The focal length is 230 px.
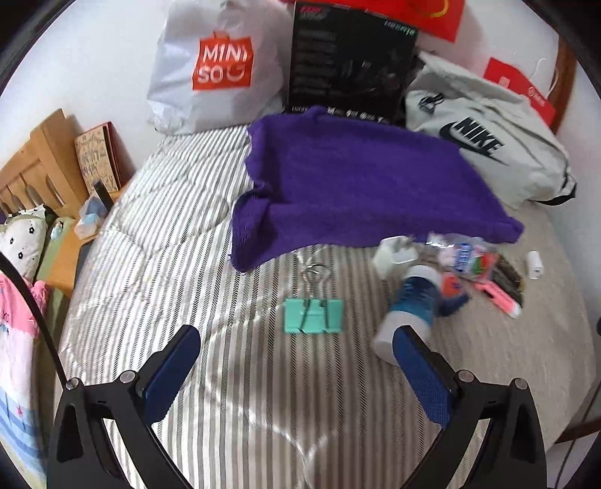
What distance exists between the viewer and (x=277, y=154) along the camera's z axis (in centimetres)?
27.4

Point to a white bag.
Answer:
(217, 67)

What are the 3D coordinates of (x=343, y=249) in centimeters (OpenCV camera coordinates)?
(4.2, -1.1, 21.0)

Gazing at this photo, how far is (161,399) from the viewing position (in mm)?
63

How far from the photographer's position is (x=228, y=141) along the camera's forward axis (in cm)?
31.2

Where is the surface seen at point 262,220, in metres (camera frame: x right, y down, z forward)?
(-0.027, -0.032, 0.176)

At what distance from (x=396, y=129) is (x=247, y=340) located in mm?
366

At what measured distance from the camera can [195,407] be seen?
0.415 feet

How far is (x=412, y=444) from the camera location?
0.375 ft

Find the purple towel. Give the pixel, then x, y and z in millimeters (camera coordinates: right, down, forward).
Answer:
(360, 187), at (74, -86, 254)

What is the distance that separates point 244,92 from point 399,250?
1.014 ft

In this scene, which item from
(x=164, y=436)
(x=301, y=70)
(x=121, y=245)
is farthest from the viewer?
(x=301, y=70)

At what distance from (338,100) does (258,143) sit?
21.9 centimetres

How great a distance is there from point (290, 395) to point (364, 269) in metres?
0.121

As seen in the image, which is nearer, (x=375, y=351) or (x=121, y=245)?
(x=375, y=351)

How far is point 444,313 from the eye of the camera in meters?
0.171

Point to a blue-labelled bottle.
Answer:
(406, 306)

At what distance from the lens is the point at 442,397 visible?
5.9 cm

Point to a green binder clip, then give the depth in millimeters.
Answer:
(314, 315), 163 millimeters

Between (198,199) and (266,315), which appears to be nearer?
(266,315)

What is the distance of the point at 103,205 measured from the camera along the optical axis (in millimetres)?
415
